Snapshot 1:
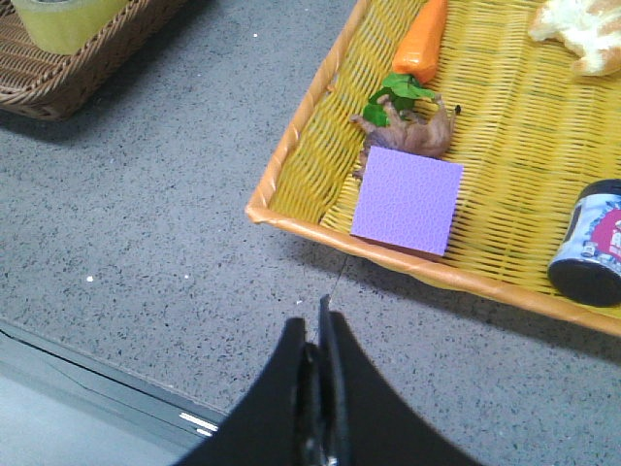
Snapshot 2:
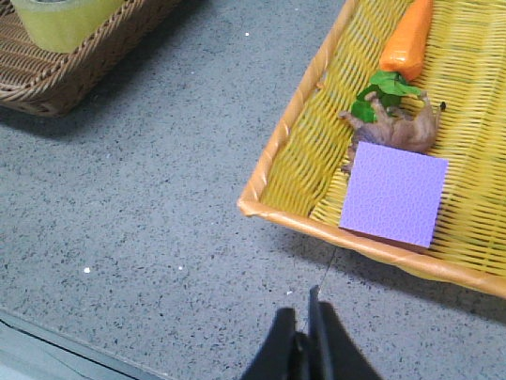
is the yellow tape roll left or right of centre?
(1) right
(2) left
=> (2) left
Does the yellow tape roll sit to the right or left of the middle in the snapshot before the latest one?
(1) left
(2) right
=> (1) left
